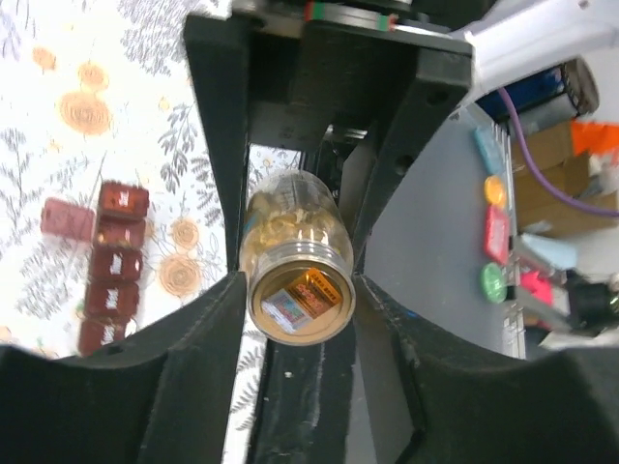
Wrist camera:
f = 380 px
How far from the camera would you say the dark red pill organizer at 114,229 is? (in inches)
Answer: 12.4 inches, roughly.
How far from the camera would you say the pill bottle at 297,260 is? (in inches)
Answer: 5.1 inches, roughly.
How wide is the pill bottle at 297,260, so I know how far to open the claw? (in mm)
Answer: About 48 millimeters across.
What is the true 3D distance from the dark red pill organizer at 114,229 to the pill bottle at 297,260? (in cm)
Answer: It comes to 24.2 centimeters.
